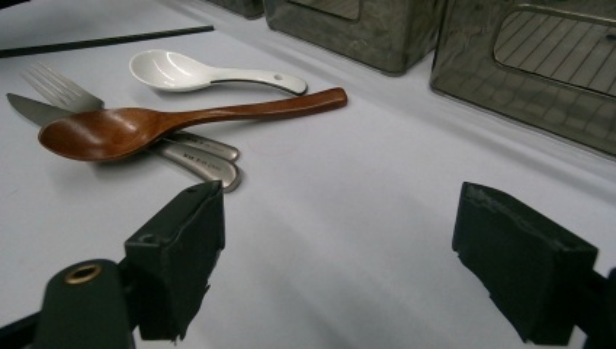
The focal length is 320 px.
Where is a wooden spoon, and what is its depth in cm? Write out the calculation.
Pixel: (100, 134)
Edge pixels: (41, 143), (344, 105)
Apparent size = √((344 - 41)² + (143 - 105)²) = 305 px
True size ≈ 17.9 cm
Distance from the camera = focal length × true size / apparent size = 320 × 17.9 / 305 = 18.8 cm
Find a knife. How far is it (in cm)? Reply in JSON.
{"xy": [214, 169], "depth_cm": 17.9}
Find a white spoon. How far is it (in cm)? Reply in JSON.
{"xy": [167, 70], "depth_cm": 24.3}
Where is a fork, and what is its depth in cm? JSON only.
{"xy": [60, 90], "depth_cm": 25.8}
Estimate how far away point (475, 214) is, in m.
0.08
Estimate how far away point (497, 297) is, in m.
0.08
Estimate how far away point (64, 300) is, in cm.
5.3
